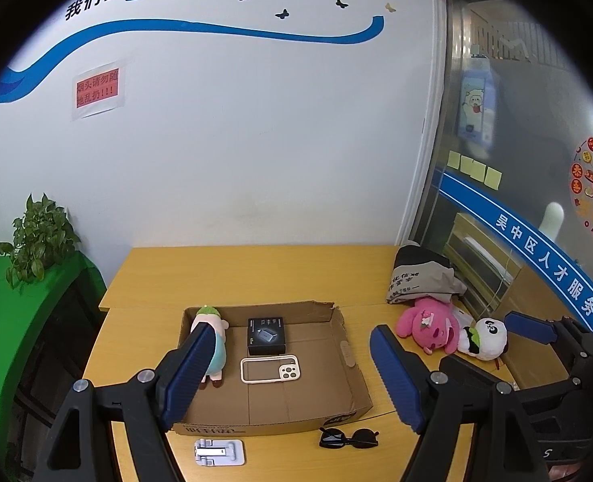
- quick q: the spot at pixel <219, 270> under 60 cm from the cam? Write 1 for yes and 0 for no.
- 0
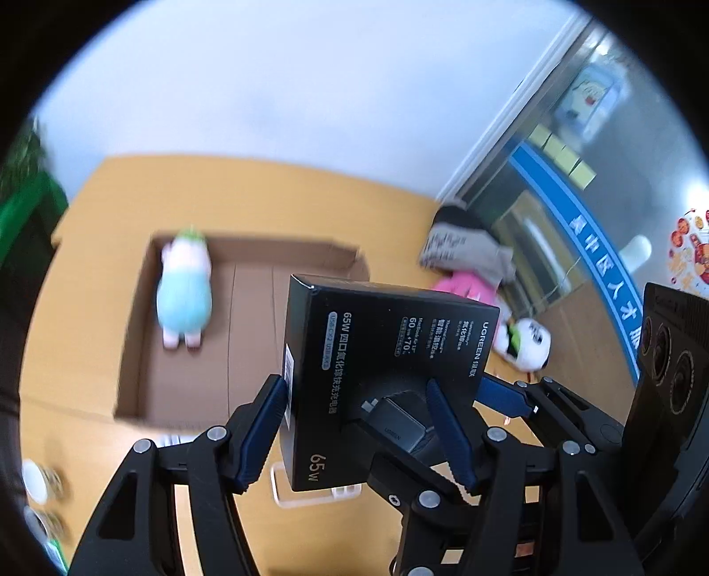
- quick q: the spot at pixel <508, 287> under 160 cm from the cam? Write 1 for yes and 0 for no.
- 1
